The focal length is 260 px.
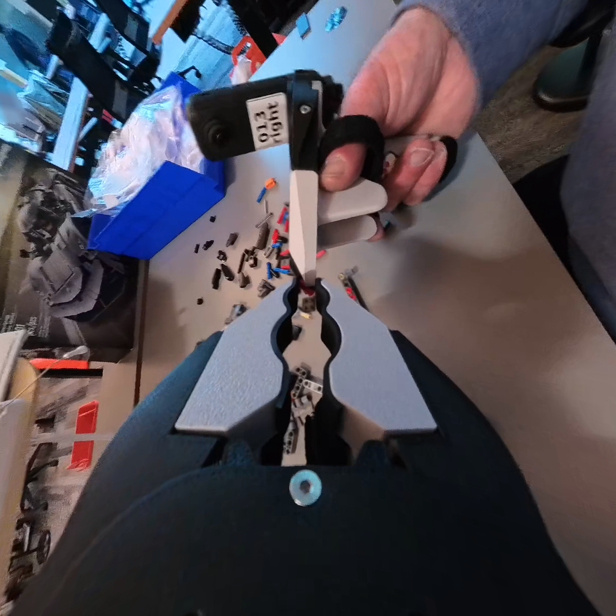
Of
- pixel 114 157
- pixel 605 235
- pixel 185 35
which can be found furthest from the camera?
pixel 185 35

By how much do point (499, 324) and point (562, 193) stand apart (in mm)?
102

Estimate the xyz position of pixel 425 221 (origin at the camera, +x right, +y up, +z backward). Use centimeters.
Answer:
(10.6, 7.8, -23.2)

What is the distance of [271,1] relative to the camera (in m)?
1.894

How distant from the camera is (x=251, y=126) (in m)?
0.209

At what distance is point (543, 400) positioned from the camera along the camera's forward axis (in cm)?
16.3

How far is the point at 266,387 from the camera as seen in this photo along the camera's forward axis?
73 millimetres

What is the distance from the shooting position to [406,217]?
9.58 inches

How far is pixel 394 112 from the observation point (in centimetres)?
16.1

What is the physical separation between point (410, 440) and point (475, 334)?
0.542ft

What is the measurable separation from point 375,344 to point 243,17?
5.668ft

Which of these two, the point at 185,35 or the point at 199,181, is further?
the point at 185,35

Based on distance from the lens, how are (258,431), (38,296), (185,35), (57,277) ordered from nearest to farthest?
1. (258,431)
2. (38,296)
3. (57,277)
4. (185,35)

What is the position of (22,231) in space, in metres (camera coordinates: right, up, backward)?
(-0.487, 0.131, -0.442)

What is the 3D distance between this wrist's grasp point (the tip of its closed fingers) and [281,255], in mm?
182

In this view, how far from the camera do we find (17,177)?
0.465 meters

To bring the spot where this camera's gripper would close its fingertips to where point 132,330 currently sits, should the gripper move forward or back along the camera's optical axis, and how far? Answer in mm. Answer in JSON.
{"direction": "forward", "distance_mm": 374}

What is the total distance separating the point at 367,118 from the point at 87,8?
23.319ft

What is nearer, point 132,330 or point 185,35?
point 132,330

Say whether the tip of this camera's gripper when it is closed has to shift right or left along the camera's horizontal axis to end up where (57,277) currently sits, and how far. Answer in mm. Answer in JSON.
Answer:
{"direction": "left", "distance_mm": 443}

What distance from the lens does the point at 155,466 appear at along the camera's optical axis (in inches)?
2.20

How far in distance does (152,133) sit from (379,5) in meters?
0.361

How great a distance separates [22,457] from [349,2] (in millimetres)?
681

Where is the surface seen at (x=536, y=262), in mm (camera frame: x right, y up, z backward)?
(160, 32, -181)

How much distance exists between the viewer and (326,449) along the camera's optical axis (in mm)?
222

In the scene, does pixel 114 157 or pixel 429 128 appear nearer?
pixel 429 128

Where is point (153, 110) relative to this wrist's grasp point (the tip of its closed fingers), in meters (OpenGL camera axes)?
(-0.251, 0.306, -0.268)
